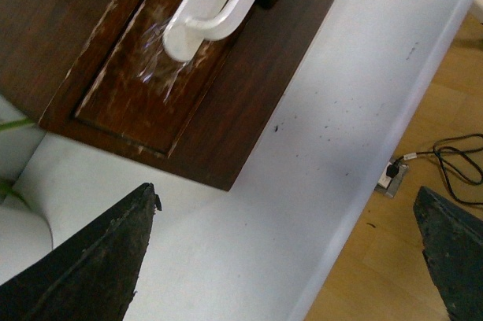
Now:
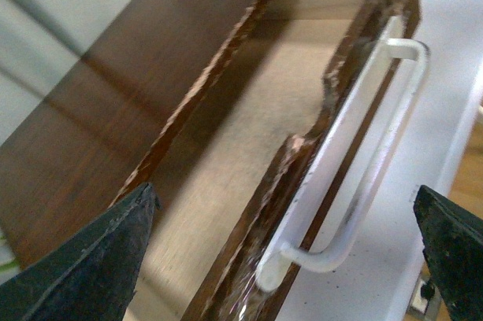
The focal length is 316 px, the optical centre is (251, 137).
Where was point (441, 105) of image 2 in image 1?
out of view
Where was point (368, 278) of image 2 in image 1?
[359, 128]
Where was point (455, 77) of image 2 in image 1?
out of view
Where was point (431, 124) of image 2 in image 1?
out of view
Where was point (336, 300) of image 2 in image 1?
[327, 148]
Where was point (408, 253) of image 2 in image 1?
[400, 105]
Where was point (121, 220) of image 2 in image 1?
on the gripper
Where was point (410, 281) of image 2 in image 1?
[398, 130]
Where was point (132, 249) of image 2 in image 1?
on the gripper
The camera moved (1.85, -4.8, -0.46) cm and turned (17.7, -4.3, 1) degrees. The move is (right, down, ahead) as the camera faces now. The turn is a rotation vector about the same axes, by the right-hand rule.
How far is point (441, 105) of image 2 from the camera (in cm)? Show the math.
In image 1: out of view, so can't triangulate
Depth by eye ≈ 34.1 cm
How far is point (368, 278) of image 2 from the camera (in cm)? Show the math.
In image 1: (359, 128)
Lens distortion: small
With the camera's turn undone = (359, 128) rotated by (-17.7, 4.3, -1) degrees = (392, 227)
Disparity in y = 227 - 278 = -51 px
Pixels from centre = 227 - 137 = 90 px
Depth = (focal length · move down - pixels from centre · move ahead) / disparity = (316 · (-4.8) - 90 · (-0.46)) / (-51) = (-1516.8 - (-41.4)) / (-51) = -1475.4 / (-51) = 28.9 cm
